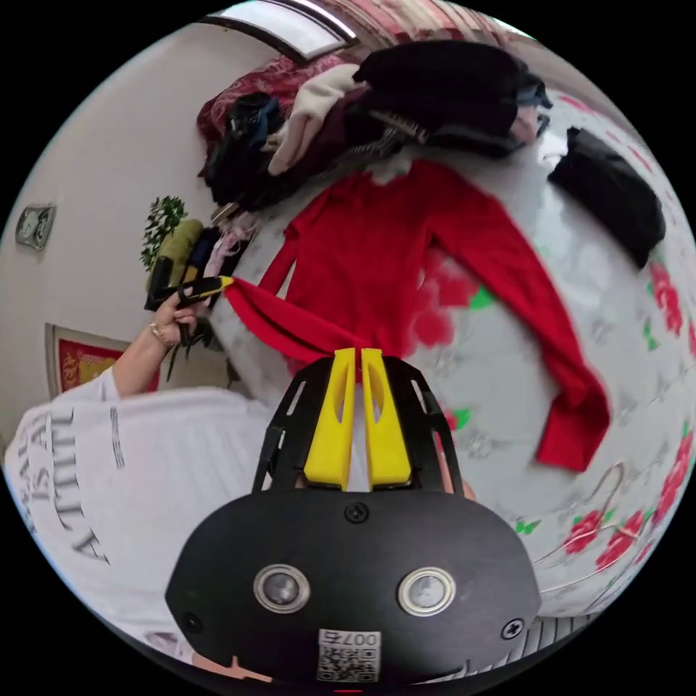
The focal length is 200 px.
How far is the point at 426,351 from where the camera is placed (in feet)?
0.83

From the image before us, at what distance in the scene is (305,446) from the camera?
67mm

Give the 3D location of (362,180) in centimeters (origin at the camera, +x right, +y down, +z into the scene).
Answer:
(3.2, -41.2, 37.6)

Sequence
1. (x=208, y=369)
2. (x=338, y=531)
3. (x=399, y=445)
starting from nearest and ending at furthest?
1. (x=338, y=531)
2. (x=399, y=445)
3. (x=208, y=369)

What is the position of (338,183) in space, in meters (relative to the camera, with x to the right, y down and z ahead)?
(-0.025, -0.446, 0.416)

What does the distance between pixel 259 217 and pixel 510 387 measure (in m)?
0.88

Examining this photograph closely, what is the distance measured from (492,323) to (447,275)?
90 mm

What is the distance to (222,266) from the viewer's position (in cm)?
59.4

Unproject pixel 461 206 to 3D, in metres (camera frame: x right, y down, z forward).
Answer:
(0.178, -0.233, 0.238)

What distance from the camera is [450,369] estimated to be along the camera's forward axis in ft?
0.76

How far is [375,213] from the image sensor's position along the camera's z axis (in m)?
0.33

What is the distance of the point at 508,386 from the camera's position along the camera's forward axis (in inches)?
7.53

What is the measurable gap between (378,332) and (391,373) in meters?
0.19

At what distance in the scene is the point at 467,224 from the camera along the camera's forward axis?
23.1 centimetres

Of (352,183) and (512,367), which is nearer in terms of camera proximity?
(512,367)

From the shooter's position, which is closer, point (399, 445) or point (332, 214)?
point (399, 445)

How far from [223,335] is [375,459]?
0.66 m

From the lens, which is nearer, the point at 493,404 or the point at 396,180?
the point at 493,404

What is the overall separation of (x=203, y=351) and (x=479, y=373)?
1.69 meters

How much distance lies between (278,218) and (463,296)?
60.4 centimetres

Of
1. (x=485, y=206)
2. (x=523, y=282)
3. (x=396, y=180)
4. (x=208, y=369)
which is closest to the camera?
(x=523, y=282)

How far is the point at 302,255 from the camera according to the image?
408 mm

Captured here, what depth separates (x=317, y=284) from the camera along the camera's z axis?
1.220 feet
